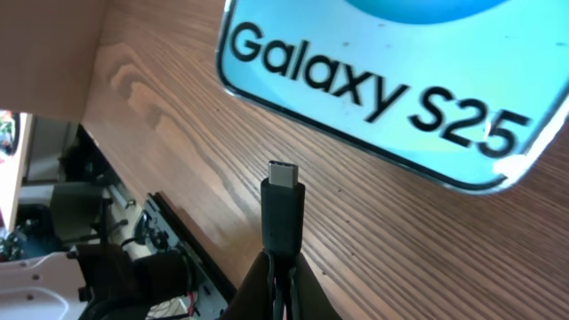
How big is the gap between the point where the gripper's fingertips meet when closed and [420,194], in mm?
184

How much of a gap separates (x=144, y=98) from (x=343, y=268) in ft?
1.467

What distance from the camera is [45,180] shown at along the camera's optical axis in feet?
7.162

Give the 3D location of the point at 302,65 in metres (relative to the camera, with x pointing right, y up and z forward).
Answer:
(0.004, 0.020, 0.061)

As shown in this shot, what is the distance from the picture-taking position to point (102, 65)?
2.096 feet

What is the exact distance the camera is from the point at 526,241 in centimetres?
19.7

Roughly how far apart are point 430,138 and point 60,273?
1.095ft

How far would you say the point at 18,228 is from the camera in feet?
6.408

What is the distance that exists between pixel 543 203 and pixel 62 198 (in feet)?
9.579

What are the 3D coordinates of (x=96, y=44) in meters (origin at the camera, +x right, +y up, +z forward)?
(-0.425, 0.264, 0.654)

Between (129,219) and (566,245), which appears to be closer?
(566,245)

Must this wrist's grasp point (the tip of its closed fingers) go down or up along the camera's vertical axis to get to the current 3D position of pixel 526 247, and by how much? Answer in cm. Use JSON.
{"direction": "down", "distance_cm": 2.6}

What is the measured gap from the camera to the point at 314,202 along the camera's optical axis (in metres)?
0.300

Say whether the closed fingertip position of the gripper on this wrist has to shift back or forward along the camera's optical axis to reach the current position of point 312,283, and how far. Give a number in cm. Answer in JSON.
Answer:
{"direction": "back", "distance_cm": 2.5}

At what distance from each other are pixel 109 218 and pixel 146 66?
8.292 ft

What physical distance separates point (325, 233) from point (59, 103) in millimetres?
704

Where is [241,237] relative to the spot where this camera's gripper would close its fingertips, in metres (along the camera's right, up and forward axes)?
(-0.051, -0.065, 0.271)

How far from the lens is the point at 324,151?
0.967 ft

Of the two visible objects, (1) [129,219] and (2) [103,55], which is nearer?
(2) [103,55]

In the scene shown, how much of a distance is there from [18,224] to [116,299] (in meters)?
2.401

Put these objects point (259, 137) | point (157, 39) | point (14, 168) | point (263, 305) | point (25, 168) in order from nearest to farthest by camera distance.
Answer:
point (263, 305) < point (259, 137) < point (157, 39) < point (14, 168) < point (25, 168)

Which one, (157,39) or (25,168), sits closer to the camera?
(157,39)

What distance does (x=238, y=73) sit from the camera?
66 mm

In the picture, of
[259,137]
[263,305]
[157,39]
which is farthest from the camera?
[157,39]

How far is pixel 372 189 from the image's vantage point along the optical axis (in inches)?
10.35

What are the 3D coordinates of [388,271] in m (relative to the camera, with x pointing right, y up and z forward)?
(0.094, -0.099, 0.254)

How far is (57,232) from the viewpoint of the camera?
7.665 feet
